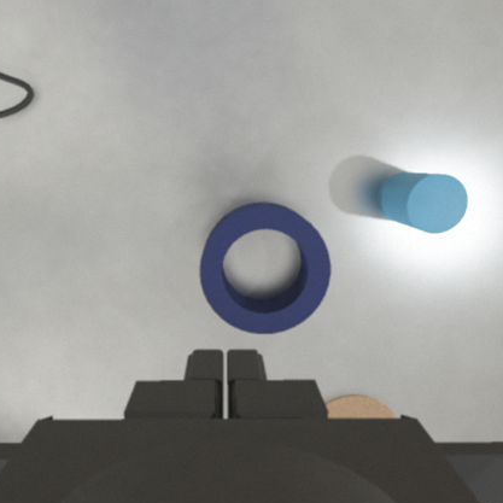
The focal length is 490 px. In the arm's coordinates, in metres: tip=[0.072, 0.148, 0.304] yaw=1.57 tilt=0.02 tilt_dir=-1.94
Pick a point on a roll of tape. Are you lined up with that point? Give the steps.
Roll of tape: pixel (276, 306)
Going straight down, the gripper lands at: (229, 242)
Error right in the picture ≈ 0.043 m
Error up in the picture ≈ -0.063 m
Picture right, in the arm's axes = (cos(yaw), sin(yaw)) = (cos(1.57), sin(1.57)) = (0.001, 1.000)
Picture up, in the arm's axes = (-sin(yaw), cos(yaw)) = (-1.000, 0.001)
Move = error right * picture right + error up * picture up = 0.043 * (0.001, 1.000) + (-0.063) * (-1.000, 0.001) = (0.063, 0.043) m
Target = tip + move = (0.072, 0.148) + (0.063, 0.043) = (0.135, 0.191) m
Length of the move = sqrt(0.063^2 + 0.043^2) = 0.076 m
Lined up (within 0.02 m)? 0.076 >= 0.02, so no
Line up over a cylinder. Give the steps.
Cylinder: pixel (423, 200)
Going straight down, the gripper lands at: (229, 242)
Error right in the picture ≈ 0.151 m
Error up in the picture ≈ 0.037 m
Picture right, in the arm's axes = (cos(yaw), sin(yaw)) = (cos(1.57), sin(1.57)) = (0.001, 1.000)
Picture up, in the arm's axes = (-sin(yaw), cos(yaw)) = (-1.000, 0.001)
Move = error right * picture right + error up * picture up = 0.151 * (0.001, 1.000) + 0.037 * (-1.000, 0.001) = (-0.037, 0.151) m
Target = tip + move = (0.072, 0.148) + (-0.037, 0.151) = (0.035, 0.299) m
Length of the move = sqrt((-0.037)^2 + 0.151^2) = 0.155 m
Lined up already (within 0.02 m)? 0.155 >= 0.02, so no
